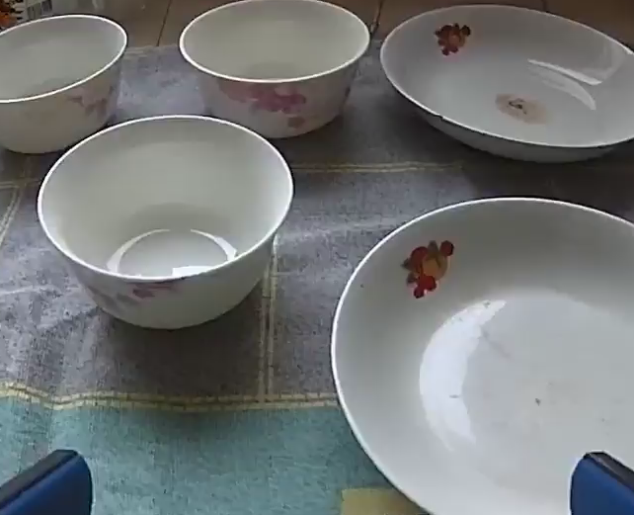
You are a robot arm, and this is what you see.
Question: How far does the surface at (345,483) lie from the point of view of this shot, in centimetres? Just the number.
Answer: 26.6

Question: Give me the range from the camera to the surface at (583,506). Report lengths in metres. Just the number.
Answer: 0.128

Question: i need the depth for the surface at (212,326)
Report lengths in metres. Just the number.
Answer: 0.322

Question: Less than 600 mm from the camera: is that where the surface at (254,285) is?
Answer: Yes.

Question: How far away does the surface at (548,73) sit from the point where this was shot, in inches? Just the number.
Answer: 18.9

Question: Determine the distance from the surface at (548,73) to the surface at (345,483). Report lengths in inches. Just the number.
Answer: 13.3

